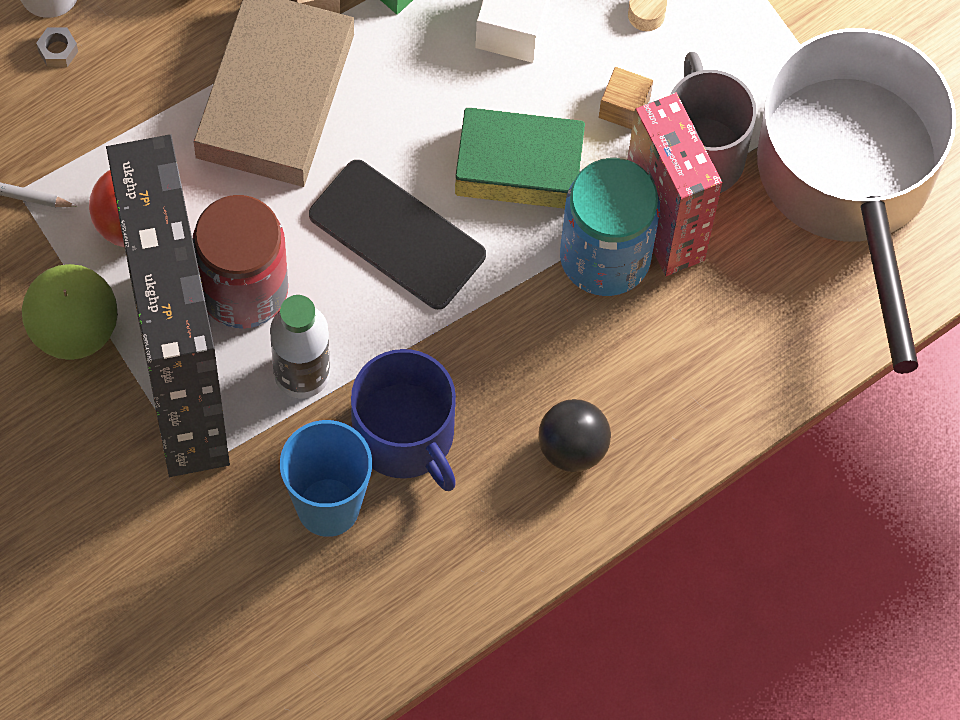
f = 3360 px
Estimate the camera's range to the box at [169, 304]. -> Looks like 2.70 metres.
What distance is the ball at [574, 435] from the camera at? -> Approximately 2.91 metres.
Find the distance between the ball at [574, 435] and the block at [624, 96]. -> It's about 0.34 metres.
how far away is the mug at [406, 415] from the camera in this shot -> Depth: 2.97 metres.
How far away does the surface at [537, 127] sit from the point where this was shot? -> About 3.03 metres from the camera.
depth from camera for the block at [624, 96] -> Somewhere near 3.05 metres.
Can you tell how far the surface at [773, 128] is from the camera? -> Close to 3.08 metres.
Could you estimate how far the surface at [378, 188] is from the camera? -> 3.04 metres.
